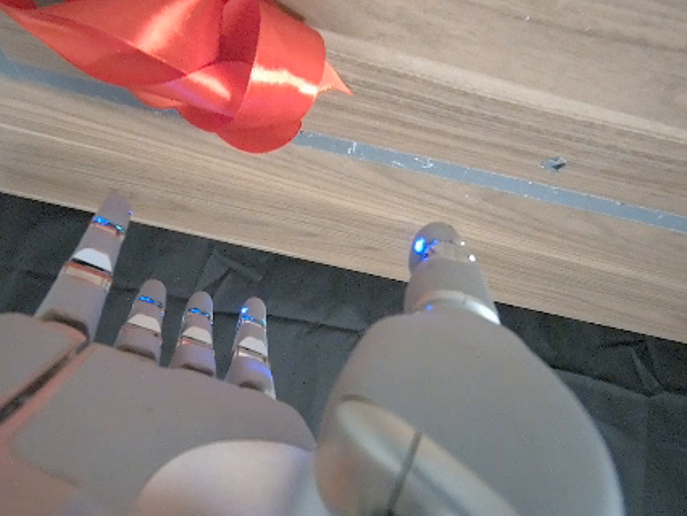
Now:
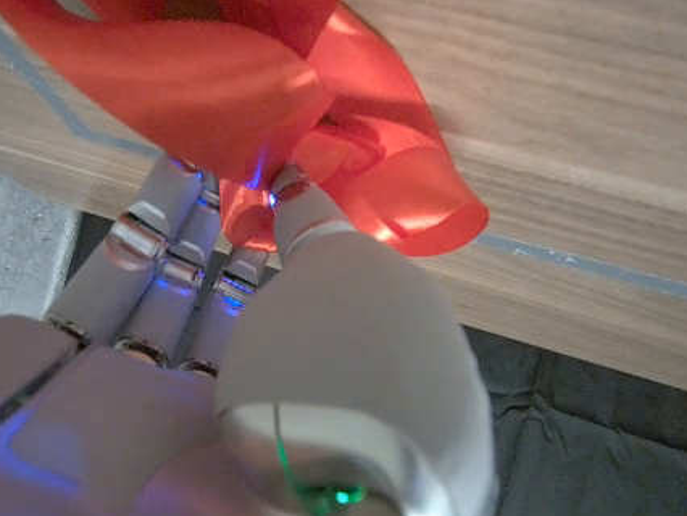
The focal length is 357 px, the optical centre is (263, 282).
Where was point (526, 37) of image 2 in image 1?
out of view
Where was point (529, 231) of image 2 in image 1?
[397, 136]
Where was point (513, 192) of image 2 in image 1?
[380, 93]
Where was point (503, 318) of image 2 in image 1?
[398, 255]
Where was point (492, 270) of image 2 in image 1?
[380, 192]
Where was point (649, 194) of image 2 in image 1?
[462, 80]
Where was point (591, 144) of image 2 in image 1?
[418, 32]
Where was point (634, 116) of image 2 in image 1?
[438, 3]
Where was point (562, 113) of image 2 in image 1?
[396, 3]
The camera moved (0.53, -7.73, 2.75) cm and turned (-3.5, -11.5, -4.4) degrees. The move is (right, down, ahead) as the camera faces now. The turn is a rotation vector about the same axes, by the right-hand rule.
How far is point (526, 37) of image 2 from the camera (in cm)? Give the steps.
Same point in image 1: out of view, so can't triangulate
Depth ~ 10.5 cm
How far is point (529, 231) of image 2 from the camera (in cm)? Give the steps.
Same point in image 1: (397, 136)
Lens distortion: small, but non-square pixels can throw off triangulation
Depth ~ 20.2 cm
